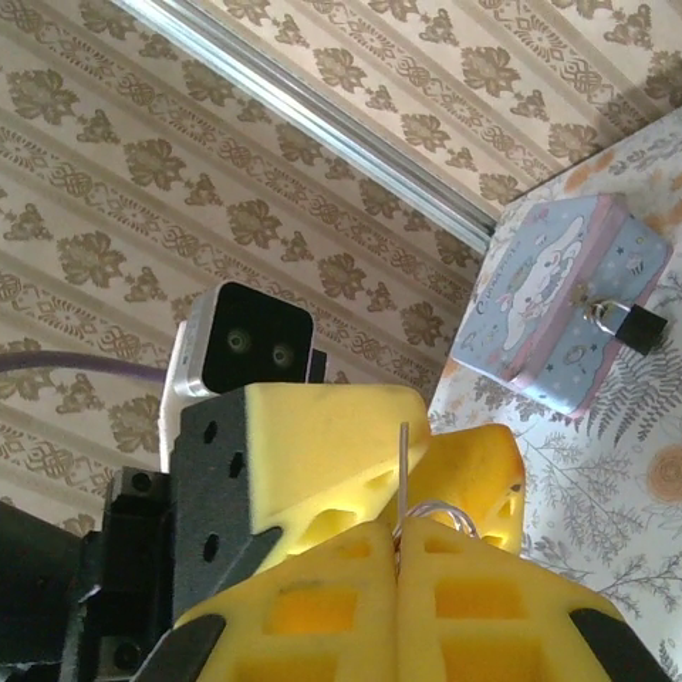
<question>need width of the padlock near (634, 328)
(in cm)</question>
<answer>3.0 cm.</answer>
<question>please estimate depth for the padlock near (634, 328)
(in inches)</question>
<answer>16.8 in.</answer>
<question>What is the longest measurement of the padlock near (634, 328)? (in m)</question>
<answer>0.060 m.</answer>
